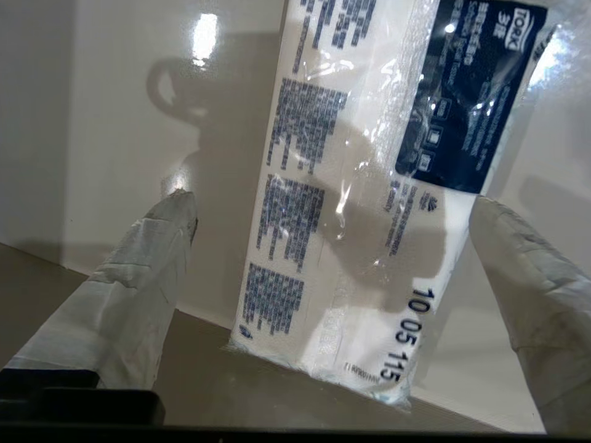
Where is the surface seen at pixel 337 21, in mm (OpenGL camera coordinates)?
(18, 84, -170)

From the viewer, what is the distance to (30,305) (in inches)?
9.49

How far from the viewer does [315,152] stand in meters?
0.187

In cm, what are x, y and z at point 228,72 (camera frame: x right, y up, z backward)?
(-3.8, 8.4, -22.7)

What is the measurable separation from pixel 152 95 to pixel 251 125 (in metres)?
0.064

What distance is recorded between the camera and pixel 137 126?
249 millimetres

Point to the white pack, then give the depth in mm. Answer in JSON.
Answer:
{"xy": [353, 203], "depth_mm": 189}

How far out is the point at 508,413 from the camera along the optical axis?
25.3 centimetres

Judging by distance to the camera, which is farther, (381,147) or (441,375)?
(441,375)

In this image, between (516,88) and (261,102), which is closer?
(516,88)

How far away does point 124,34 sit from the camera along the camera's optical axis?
23.2cm

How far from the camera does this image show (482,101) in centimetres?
16.2

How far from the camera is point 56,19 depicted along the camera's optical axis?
0.238 metres

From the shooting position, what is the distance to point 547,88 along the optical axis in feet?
0.653

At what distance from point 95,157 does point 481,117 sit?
0.229 m

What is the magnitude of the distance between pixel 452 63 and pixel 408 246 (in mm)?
81

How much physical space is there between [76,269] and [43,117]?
0.107m
